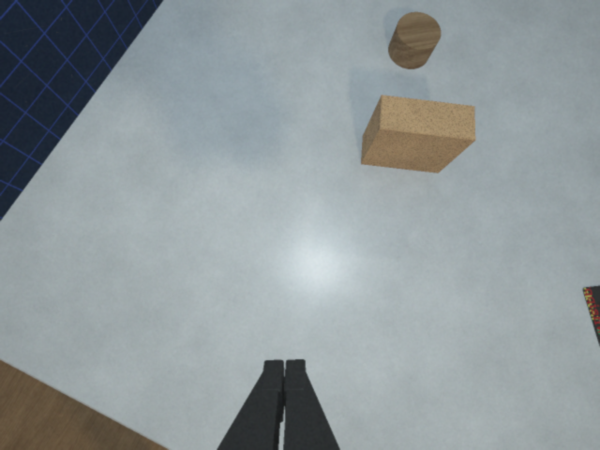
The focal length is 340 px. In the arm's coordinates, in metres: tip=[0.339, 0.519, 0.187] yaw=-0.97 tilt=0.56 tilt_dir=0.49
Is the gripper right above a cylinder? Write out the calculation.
Cylinder: at (413, 40)
Where the gripper would land: (284, 341)
Gap right in the picture ≈ 0.138 m
Gap up in the picture ≈ 0.297 m
Picture right, in the arm's axes = (cos(yaw), sin(yaw)) = (cos(-0.97), sin(-0.97)) = (0.565, -0.825)
Picture up, in the arm's axes = (-sin(yaw), cos(yaw)) = (0.825, 0.565)
Move = gap right × picture right + gap up × picture up = 0.138 × (0.565, -0.825) + 0.297 × (0.825, 0.565) = (0.323, 0.054) m
Goal = tip + move = (0.339, 0.519) + (0.323, 0.054) = (0.662, 0.573) m
Distance to move = √(0.323² + 0.054²) = 0.327 m
Lined up (within 0.02 m)? 0.327 ≥ 0.02, so no
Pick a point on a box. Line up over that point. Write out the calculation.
Box: at (417, 134)
Where the gripper would land: (284, 341)
Gap right in the picture ≈ 0.113 m
Gap up in the picture ≈ 0.167 m
Picture right, in the arm's axes = (cos(yaw), sin(yaw)) = (cos(-0.97), sin(-0.97)) = (0.565, -0.825)
Picture up, in the arm's axes = (-sin(yaw), cos(yaw)) = (0.825, 0.565)
Move = gap right × picture right + gap up × picture up = 0.113 × (0.565, -0.825) + 0.167 × (0.825, 0.565) = (0.202, 0.001) m
Goal = tip + move = (0.339, 0.519) + (0.202, 0.001) = (0.541, 0.520) m
Distance to move = √(0.202² + 0.001²) = 0.202 m
Already lined up (within 0.02 m)? 0.202 ≥ 0.02, so no
